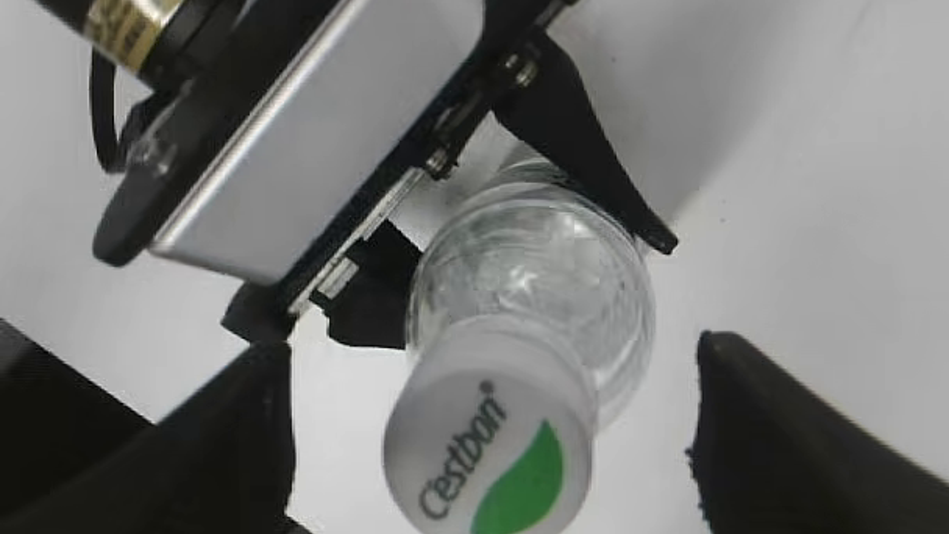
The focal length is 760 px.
[request] Suppose the gripper picks items starting from the bottom of the frame and working up. Which of the white cap @ (494, 417) or the bottle @ (533, 327) does it pick second?
[reply] the bottle
[request] Sweeping a ruler's edge top-to-bottom across the picture, which object does it meet first, the bottle @ (533, 327) or the white cap @ (494, 417)?
[reply] the bottle
